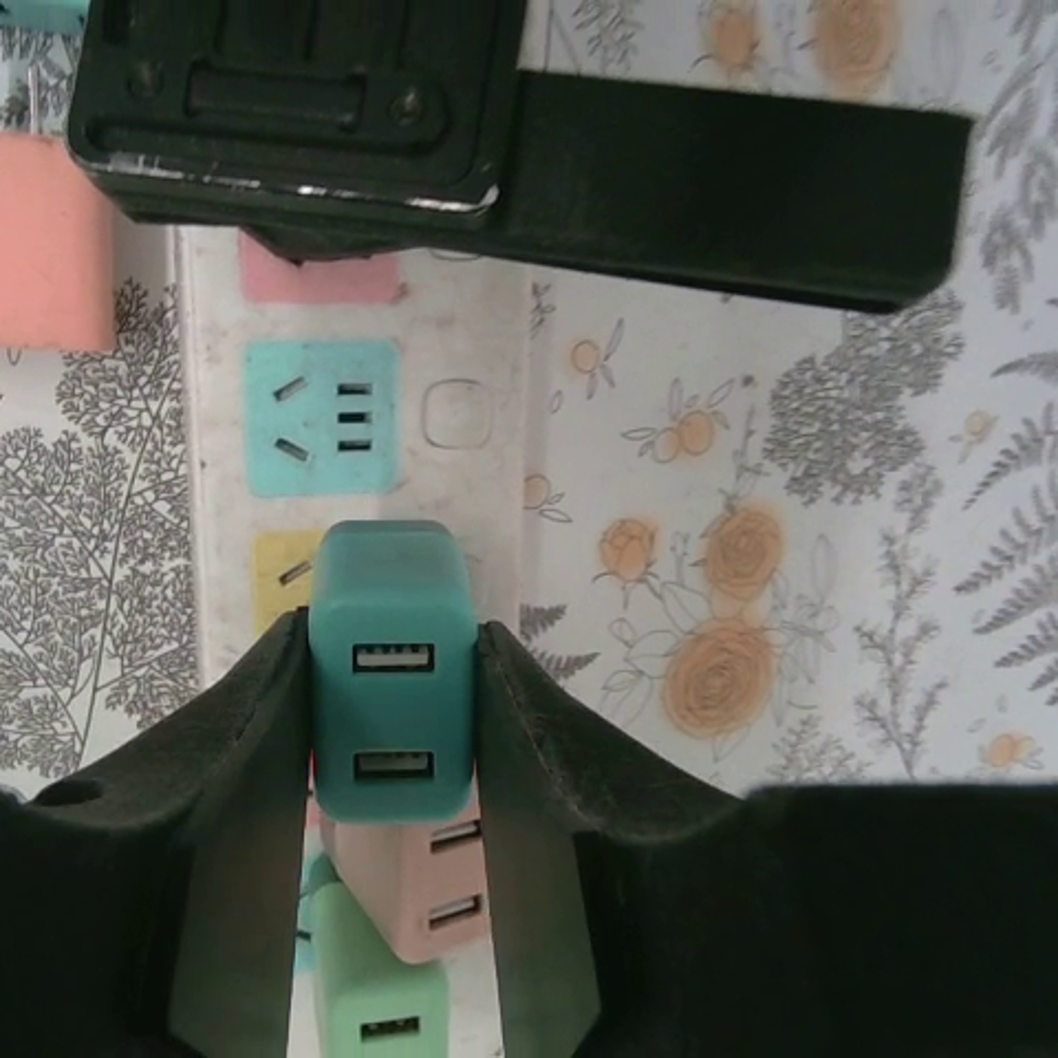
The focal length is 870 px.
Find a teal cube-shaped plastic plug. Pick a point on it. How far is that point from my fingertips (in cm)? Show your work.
Where the fingertips would meet: at (395, 637), depth ~ 14.9 cm
Teal cube-shaped plastic plug: at (393, 629), depth ~ 13.0 cm
Forward = object depth - fingertip depth = 13.0 - 14.9 = -1.9 cm
Right of the fingertips ~ 0.0 cm
Down from the fingertips ~ -0.4 cm
Total distance = sqrt(forward**2 + right**2 + down**2) = sqrt((-1.9)**2 + 0.0**2 + (-0.4)**2) = 1.9 cm
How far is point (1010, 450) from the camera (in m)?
0.282
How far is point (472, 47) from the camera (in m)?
0.094
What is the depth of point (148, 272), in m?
0.203
